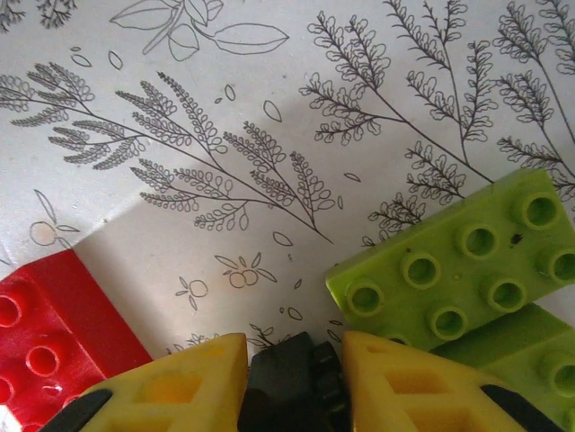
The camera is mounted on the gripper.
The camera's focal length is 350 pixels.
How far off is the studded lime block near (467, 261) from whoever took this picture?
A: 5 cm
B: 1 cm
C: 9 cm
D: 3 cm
C: 9 cm
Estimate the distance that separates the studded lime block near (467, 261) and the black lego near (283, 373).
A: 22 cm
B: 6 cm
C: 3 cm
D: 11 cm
B: 6 cm
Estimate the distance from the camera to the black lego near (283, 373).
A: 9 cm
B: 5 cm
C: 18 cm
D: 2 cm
A: 9 cm
